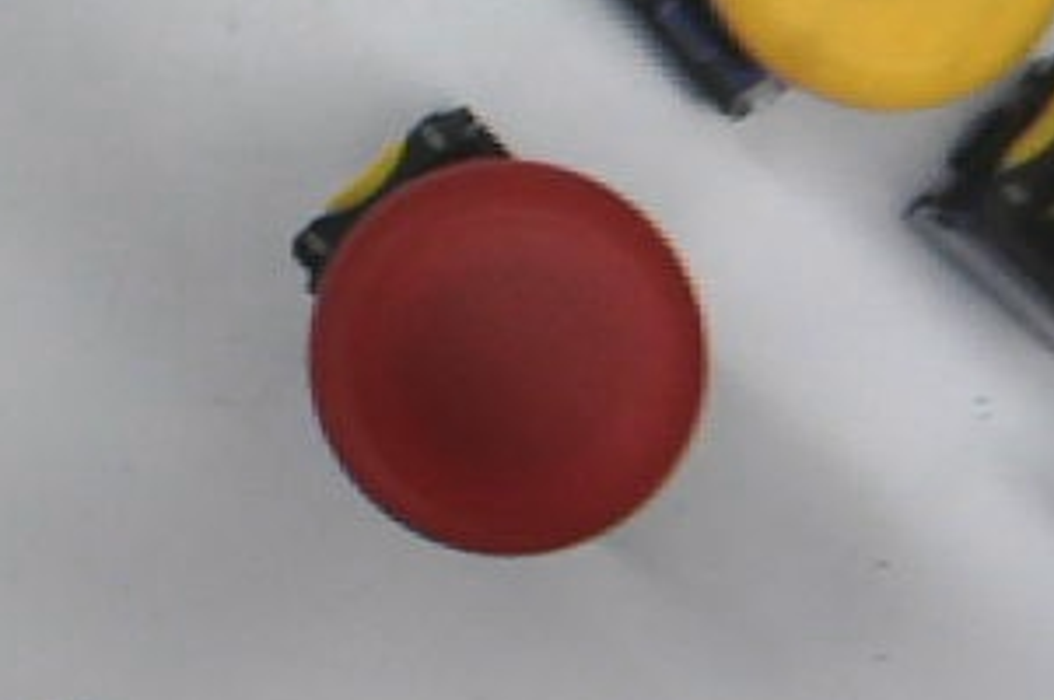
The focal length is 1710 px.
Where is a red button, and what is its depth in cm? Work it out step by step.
Position in the image: (512, 369)
Edges: (313, 357), (705, 357)
Size in the image = 705 - 313 = 392 px
Actual size ≈ 3.8 cm
Distance from the camera = focal length × actual size / size in the image = 1710 × 3.8 / 392 = 16.6 cm
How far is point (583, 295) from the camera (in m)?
0.163
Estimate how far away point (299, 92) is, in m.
0.228
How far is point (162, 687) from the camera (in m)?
0.242
